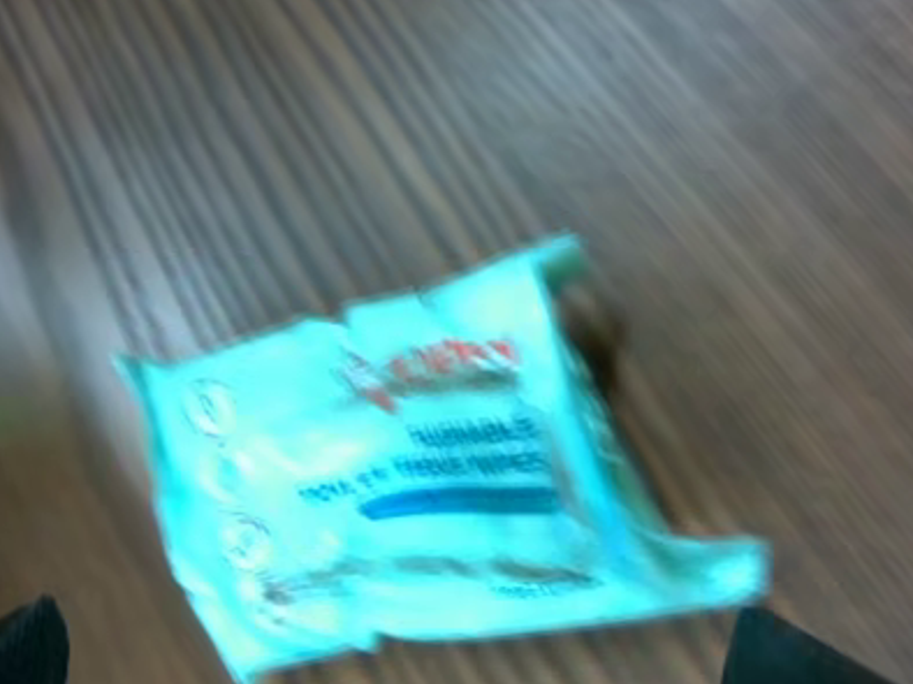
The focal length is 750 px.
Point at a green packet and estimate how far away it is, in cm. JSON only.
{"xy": [406, 497], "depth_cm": 15.3}
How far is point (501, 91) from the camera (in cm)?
17.1
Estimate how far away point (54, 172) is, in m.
0.23
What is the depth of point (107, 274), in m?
0.22
